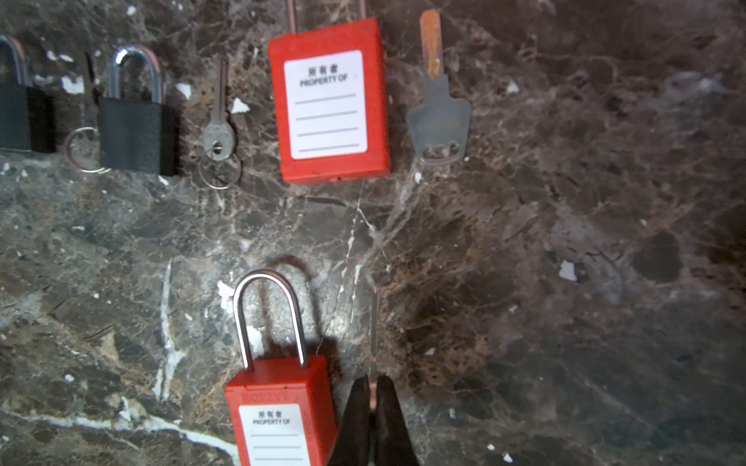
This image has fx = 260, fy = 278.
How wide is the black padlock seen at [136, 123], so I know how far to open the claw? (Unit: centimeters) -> 3.2
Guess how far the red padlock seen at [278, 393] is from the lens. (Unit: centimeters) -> 10.5
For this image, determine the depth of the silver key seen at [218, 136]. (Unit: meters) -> 0.116
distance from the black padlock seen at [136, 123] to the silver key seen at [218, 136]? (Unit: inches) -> 1.3
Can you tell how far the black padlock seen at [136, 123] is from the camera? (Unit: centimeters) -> 11.1
